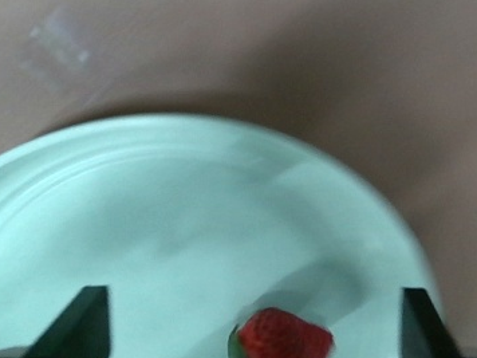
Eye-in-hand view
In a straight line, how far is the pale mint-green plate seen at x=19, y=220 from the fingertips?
around 85 mm
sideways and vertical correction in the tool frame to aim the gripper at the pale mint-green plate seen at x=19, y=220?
left by 81 mm, up by 22 mm
